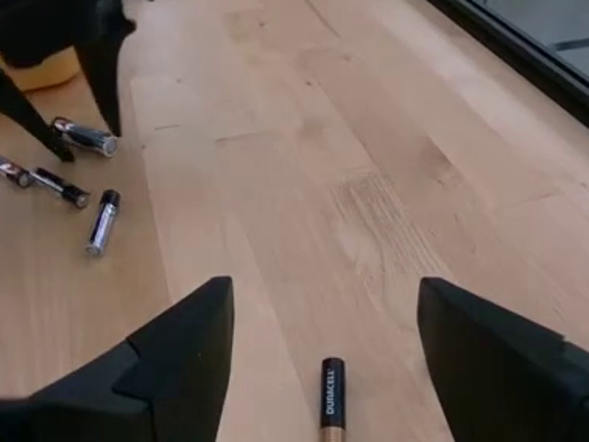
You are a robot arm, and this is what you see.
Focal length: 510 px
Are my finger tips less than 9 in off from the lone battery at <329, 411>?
Yes.

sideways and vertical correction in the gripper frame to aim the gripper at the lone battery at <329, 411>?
Right: 0.3 in, down: 3.7 in.

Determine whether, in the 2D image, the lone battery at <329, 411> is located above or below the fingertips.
Below.

